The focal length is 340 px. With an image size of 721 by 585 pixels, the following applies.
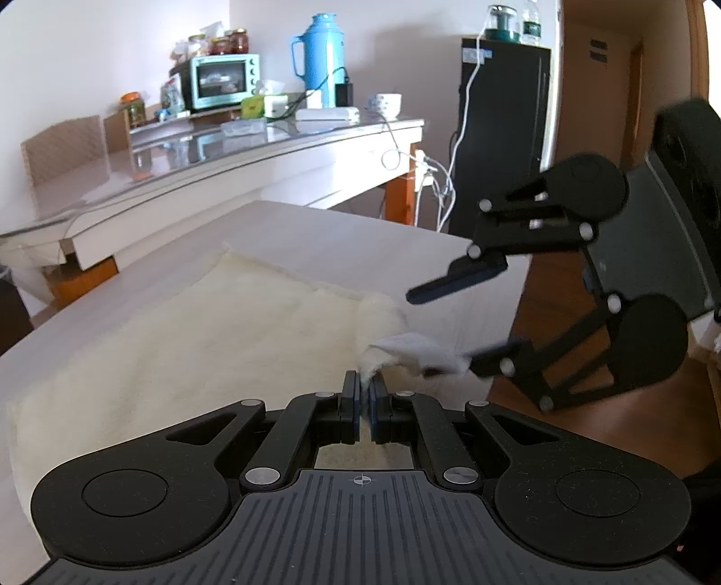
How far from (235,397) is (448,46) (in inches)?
59.08

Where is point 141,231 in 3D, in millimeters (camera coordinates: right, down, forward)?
(-263, -80, 338)

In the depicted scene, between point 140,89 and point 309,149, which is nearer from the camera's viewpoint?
point 309,149

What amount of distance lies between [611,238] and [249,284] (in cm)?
28.0

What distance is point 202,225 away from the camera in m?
0.43

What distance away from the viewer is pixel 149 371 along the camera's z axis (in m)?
0.20

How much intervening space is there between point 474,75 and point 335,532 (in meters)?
1.14

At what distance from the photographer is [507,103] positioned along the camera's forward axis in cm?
84.3

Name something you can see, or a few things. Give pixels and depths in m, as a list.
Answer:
- towel [189, 342]: 0.231 m

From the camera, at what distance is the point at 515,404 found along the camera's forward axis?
0.99 m

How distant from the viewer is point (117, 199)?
0.29 m

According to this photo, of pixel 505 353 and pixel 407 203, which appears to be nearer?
pixel 505 353

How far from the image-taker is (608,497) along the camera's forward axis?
0.04 meters

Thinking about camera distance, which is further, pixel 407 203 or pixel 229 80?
pixel 229 80

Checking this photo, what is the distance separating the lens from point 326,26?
769 mm

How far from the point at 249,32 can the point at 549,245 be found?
2153mm

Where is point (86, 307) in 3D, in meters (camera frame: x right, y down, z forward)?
(-0.292, 0.010, 0.271)

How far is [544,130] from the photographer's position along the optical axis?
840 mm
